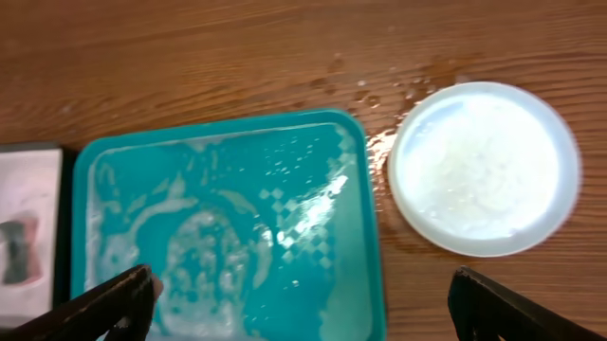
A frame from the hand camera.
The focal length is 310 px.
- To aim at the turquoise tray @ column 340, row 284, where should the TCP go, across and up or down in cm?
- Needs 4.6 cm to the right and 20.0 cm down to point at the turquoise tray.
- how far left-right is the plate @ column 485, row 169 relative to the hand
I need it in cm.
- About 20.2 cm to the right.
- How far forward until the jaws are level with the turquoise tray in cm?
- 19.9 cm.
